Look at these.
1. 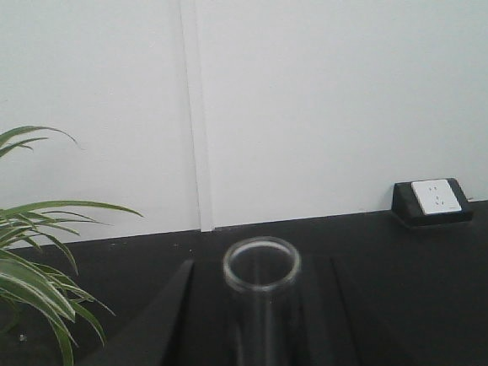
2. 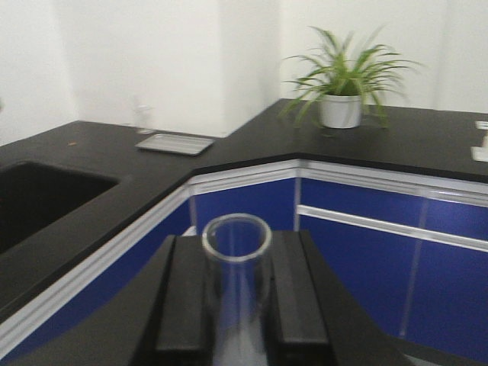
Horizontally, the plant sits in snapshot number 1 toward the left.
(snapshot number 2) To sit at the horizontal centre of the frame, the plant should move left.
